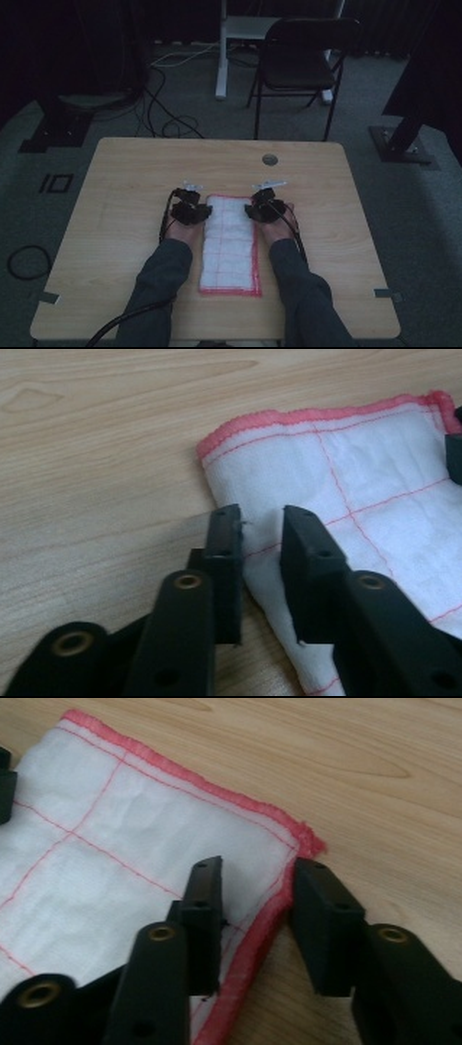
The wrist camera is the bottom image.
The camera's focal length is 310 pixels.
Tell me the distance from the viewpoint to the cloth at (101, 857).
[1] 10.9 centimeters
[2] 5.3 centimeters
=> 1
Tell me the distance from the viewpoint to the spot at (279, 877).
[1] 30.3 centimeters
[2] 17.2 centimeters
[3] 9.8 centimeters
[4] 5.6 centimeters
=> 3
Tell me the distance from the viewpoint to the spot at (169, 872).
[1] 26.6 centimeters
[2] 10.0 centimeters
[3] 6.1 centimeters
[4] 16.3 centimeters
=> 2
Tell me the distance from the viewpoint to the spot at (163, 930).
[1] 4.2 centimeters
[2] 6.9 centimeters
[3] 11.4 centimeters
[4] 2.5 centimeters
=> 2
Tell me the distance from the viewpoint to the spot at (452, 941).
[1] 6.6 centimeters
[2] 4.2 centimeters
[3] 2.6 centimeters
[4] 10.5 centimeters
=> 4
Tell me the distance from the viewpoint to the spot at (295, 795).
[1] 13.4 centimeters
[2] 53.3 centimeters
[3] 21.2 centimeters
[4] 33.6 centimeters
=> 1
